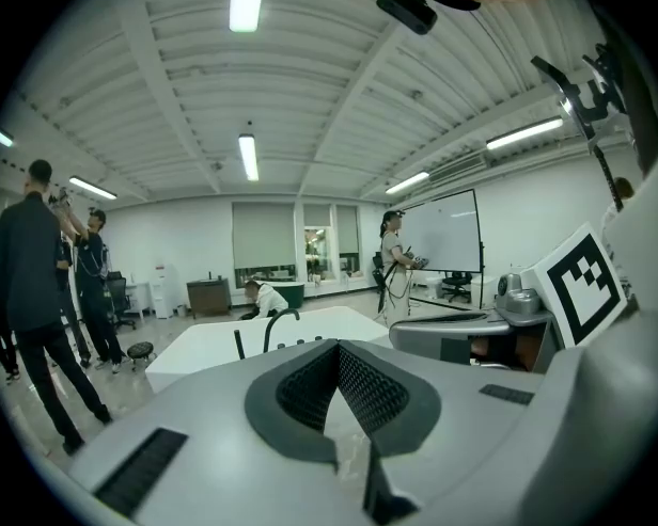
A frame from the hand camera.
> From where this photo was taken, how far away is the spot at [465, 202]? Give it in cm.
139.1 centimetres.
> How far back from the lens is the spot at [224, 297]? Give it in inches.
116.1 inches.
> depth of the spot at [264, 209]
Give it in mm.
3824 millimetres.
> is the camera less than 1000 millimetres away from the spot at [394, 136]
No.
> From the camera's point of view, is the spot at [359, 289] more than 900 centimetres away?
No.
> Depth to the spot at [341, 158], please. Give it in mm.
2698 millimetres.
